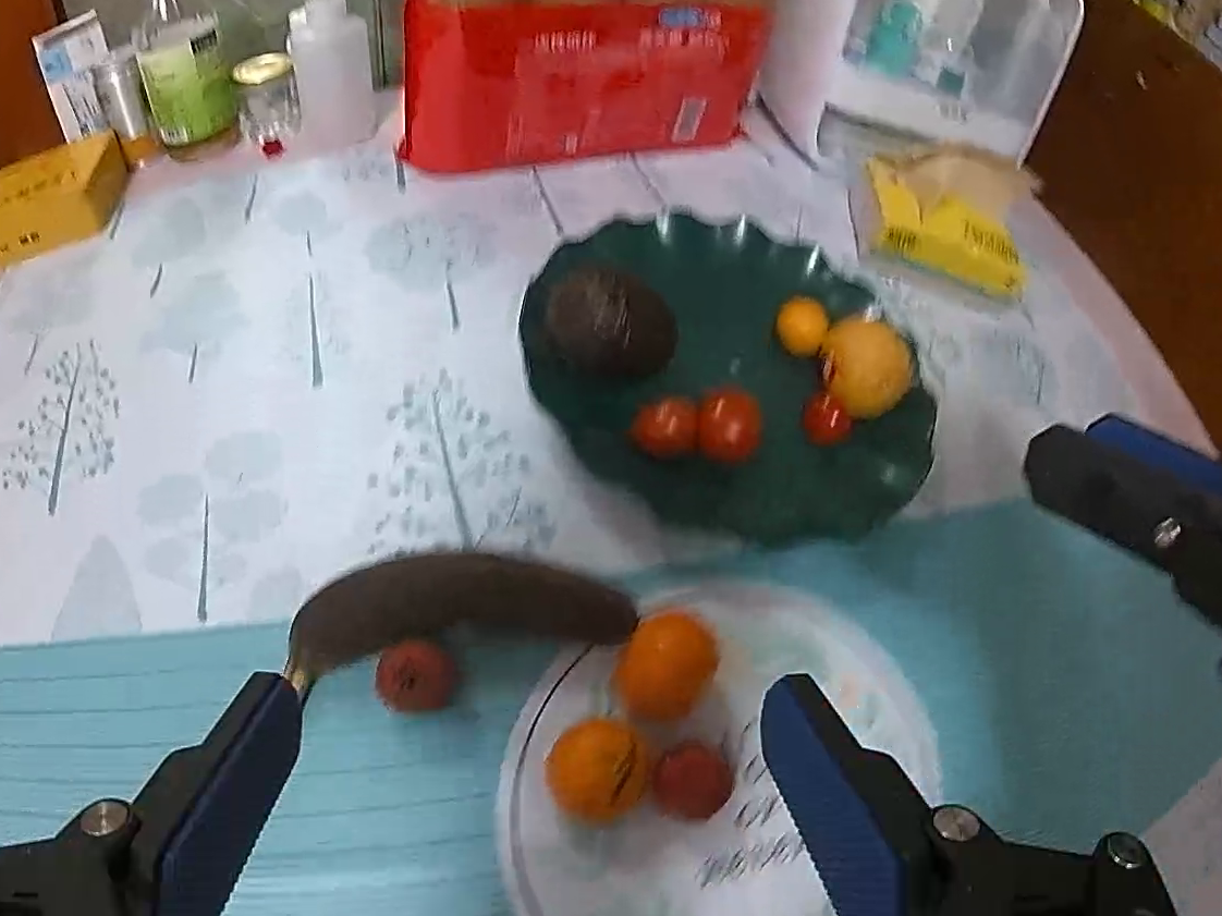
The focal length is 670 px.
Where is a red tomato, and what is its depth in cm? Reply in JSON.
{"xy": [729, 432], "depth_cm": 30.6}
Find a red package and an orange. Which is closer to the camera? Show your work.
Red package: pixel (511, 84), depth ~ 37.9 cm
Orange: pixel (668, 663), depth ~ 23.6 cm
Compare the depths: 23.6 < 37.9
Answer: orange
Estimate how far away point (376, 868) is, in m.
0.229
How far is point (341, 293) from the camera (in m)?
0.381
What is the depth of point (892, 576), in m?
0.302
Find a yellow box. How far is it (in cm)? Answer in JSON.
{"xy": [57, 196], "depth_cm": 37.8}
